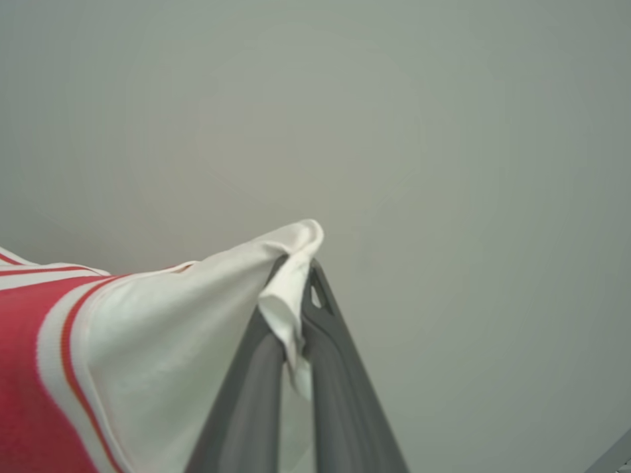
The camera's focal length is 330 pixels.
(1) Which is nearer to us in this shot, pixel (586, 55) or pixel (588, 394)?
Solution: pixel (586, 55)
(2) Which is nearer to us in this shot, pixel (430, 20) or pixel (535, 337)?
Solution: pixel (430, 20)
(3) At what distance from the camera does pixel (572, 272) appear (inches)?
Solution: 13.4 inches
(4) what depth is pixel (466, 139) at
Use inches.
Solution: 12.8 inches
